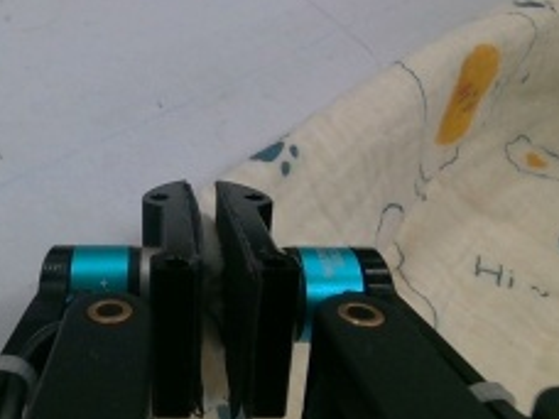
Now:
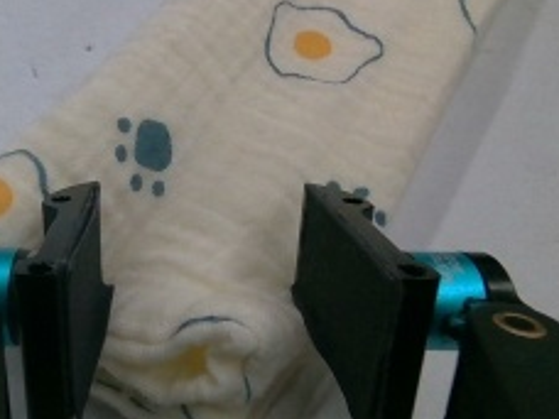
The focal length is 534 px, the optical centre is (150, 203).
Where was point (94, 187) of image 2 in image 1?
on the gripper
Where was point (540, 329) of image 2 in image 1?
on the gripper
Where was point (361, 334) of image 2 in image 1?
on the gripper
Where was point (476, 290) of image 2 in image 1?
on the gripper
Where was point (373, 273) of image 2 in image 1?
on the gripper
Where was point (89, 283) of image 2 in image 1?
on the gripper
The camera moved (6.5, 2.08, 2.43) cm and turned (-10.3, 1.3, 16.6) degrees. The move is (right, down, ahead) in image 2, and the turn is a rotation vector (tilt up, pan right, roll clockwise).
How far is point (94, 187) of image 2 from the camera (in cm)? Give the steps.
Same point in image 1: it moves with the camera, so can't triangulate
Depth by eye ~ 9.6 cm
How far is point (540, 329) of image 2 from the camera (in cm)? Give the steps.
Same point in image 1: it moves with the camera, so can't triangulate
Depth by eye ~ 6.6 cm
